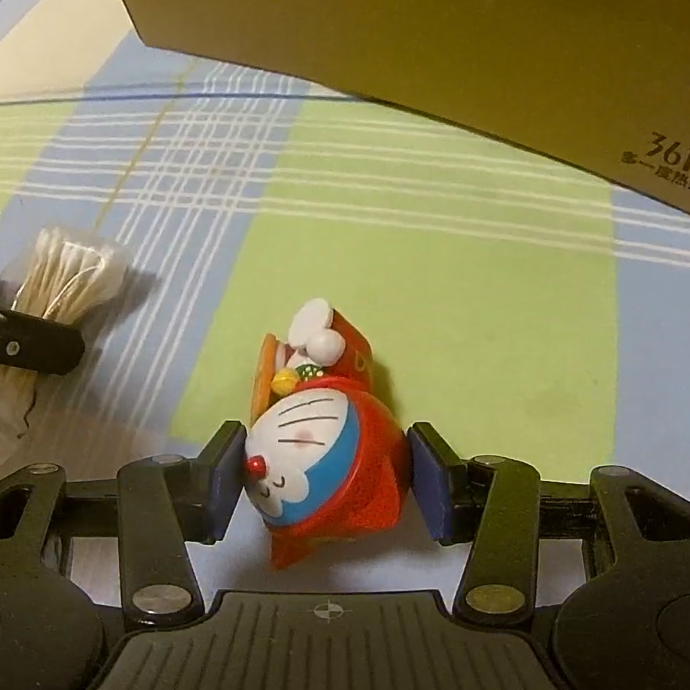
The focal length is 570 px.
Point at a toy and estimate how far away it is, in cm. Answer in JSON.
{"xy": [327, 454], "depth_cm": 11.7}
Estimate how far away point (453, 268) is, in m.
0.208
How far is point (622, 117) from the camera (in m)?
0.187
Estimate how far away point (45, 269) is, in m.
0.203
